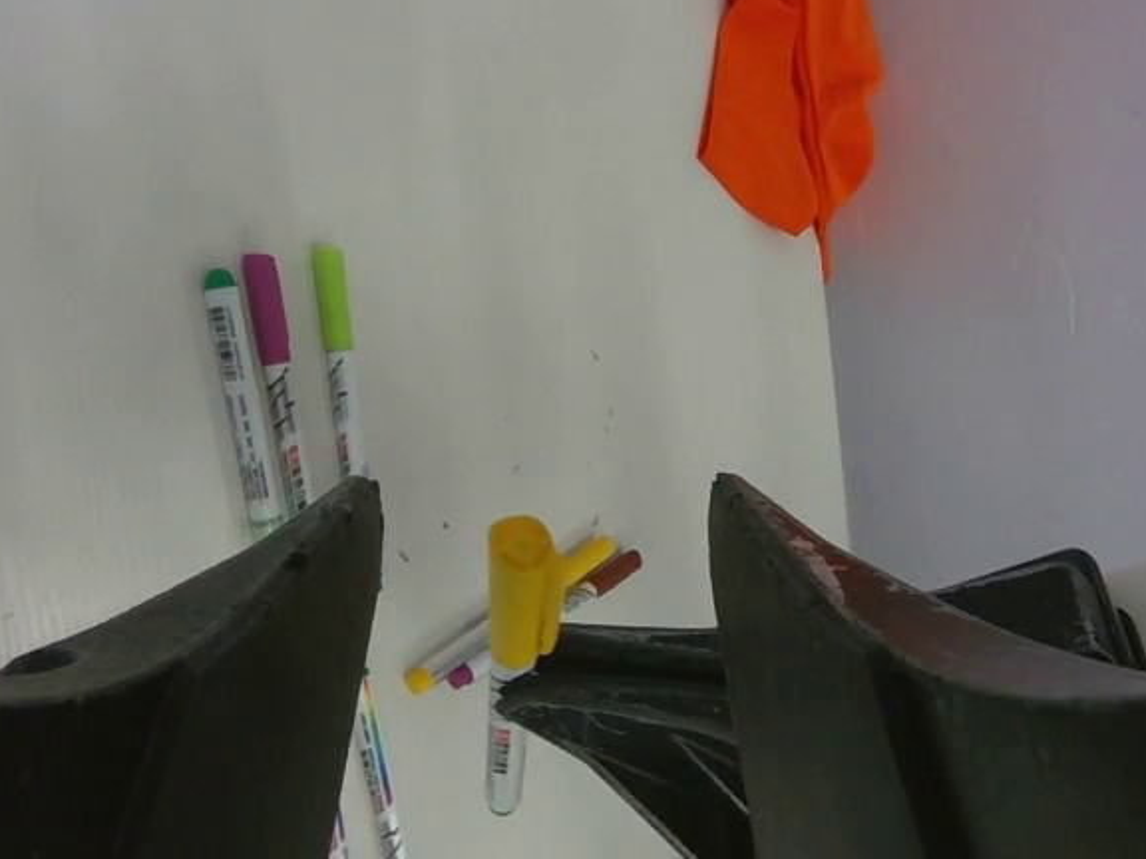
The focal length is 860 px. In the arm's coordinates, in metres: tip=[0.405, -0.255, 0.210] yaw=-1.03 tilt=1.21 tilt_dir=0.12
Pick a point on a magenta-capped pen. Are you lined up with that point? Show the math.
Magenta-capped pen: at (261, 273)
Spot straight below the gripper: (106, 499)
Gap right in the picture ≈ 0.047 m
Gap up in the picture ≈ 0.084 m
Picture right, in the arm's axes = (cos(yaw), sin(yaw)) = (cos(-1.03), sin(-1.03)) = (0.515, -0.857)
Picture up, in the arm's axes = (-sin(yaw), cos(yaw)) = (0.857, 0.515)
Move = gap right * picture right + gap up * picture up = 0.047 * (0.515, -0.857) + 0.084 * (0.857, 0.515) = (0.096, 0.003) m
Target = tip + move = (0.405, -0.255) + (0.096, 0.003) = (0.501, -0.252) m
Length of the move = sqrt(0.096^2 + 0.003^2) = 0.096 m
Lined up (within 0.02 m)? 0.096 >= 0.02, so no
